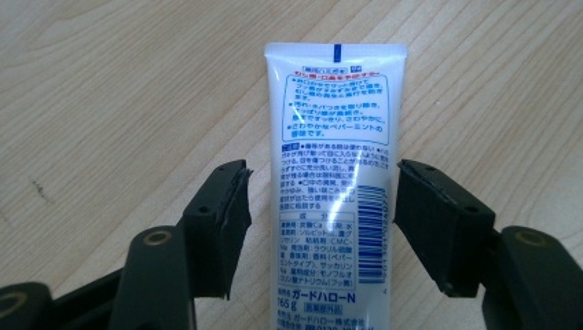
the surface at x=413, y=94/the white toothpaste tube @ x=333, y=171 farther from lens - the surface at x=413, y=94
closest to lens, the surface at x=244, y=246 or the surface at x=481, y=238 - the surface at x=481, y=238
distance from the white toothpaste tube @ x=333, y=171 to the surface at x=481, y=238 - 4.9cm
the surface at x=172, y=18 distance from lens - 15.1cm
true distance the surface at x=244, y=246 to the surface at x=184, y=15 - 11.8cm
measured depth of the surface at x=14, y=274 - 14.0cm
the surface at x=184, y=15 depth (from camera) - 15.0cm
